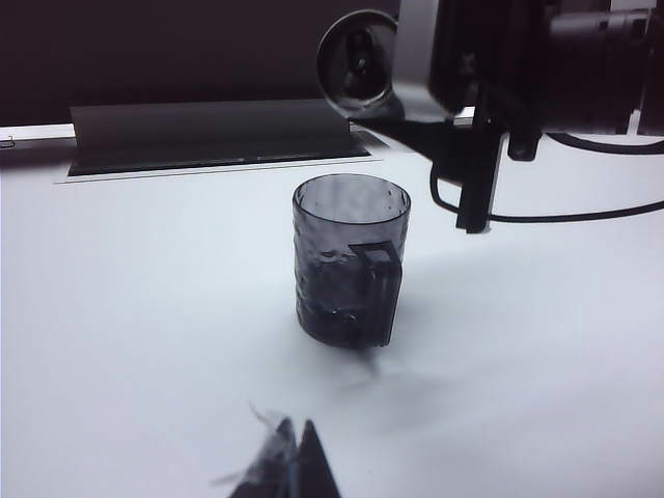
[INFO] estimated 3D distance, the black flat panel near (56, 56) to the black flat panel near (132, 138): 12.2 cm
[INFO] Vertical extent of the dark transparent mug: 9.6 cm
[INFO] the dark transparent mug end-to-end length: 11.8 cm
